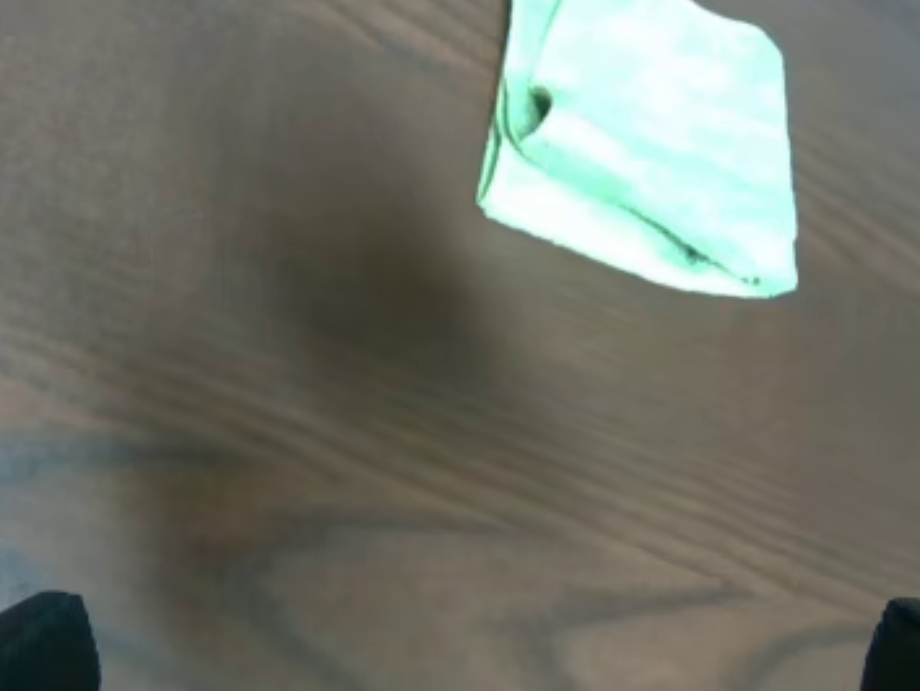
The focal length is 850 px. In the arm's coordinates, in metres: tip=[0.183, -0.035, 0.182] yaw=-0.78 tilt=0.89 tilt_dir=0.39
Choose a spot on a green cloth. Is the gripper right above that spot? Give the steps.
Green cloth: at (635, 167)
Going straight down, the gripper lands at: (196, 632)
Error right in the image ≈ 0.148 m
Error up in the image ≈ 0.183 m
Image right, in the arm's axes = (cos(yaw), sin(yaw)) = (cos(-0.78), sin(-0.78)) = (0.711, -0.703)
Image up, in the arm's axes = (-sin(yaw), cos(yaw)) = (0.703, 0.711)
Move = error right × image right + error up × image up = 0.148 × (0.711, -0.703) + 0.183 × (0.703, 0.711) = (0.234, 0.026) m
Target = tip + move = (0.183, -0.035) + (0.234, 0.026) = (0.417, -0.009) m
Length of the move = √(0.234² + 0.026²) = 0.235 m
Lined up (within 0.02 m)? 0.235 ≥ 0.02, so no
